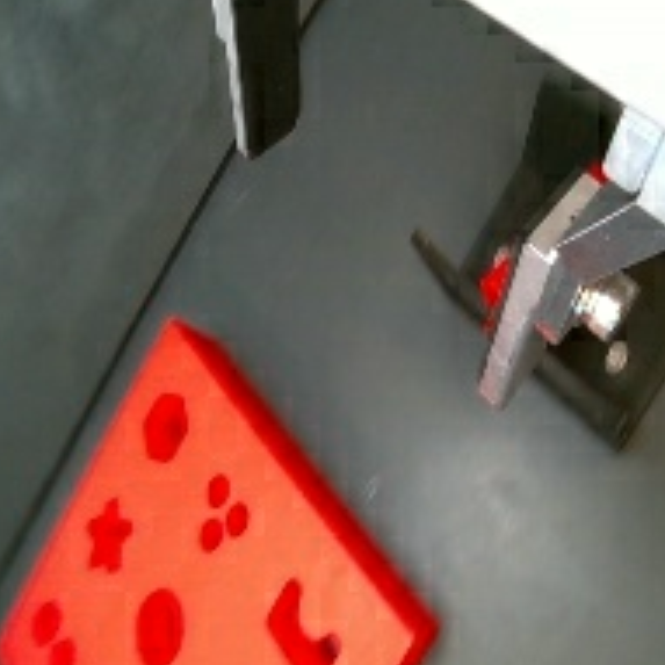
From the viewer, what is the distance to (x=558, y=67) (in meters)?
0.34

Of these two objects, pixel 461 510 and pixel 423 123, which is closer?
pixel 461 510

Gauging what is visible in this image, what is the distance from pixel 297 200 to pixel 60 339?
8.56 inches

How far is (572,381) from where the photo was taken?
9.76 inches

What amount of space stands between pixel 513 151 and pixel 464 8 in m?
0.09

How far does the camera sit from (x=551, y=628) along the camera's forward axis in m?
0.28

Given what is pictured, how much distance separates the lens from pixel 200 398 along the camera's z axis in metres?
0.36

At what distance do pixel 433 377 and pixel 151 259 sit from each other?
251 mm

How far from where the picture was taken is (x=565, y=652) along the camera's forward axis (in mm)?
280

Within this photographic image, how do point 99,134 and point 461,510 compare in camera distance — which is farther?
point 99,134

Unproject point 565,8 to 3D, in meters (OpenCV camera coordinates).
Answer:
(0.032, -0.033, 0.074)

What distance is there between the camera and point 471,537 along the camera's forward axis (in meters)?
0.31

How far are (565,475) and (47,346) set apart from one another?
1.310ft

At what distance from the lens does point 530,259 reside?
0.332 ft

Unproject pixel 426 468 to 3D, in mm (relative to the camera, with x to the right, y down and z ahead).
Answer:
(58, 62, 332)

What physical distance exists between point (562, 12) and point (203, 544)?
31.4 cm

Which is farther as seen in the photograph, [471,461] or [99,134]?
[99,134]

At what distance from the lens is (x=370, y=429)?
0.35 m

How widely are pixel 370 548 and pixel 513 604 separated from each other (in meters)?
0.08

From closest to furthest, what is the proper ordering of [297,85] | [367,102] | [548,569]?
[297,85]
[548,569]
[367,102]

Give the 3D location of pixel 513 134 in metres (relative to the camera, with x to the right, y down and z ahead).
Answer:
(0.116, -0.095, 0.349)

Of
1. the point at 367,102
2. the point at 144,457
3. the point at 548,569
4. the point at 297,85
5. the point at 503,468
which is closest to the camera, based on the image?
the point at 297,85

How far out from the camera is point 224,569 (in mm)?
324
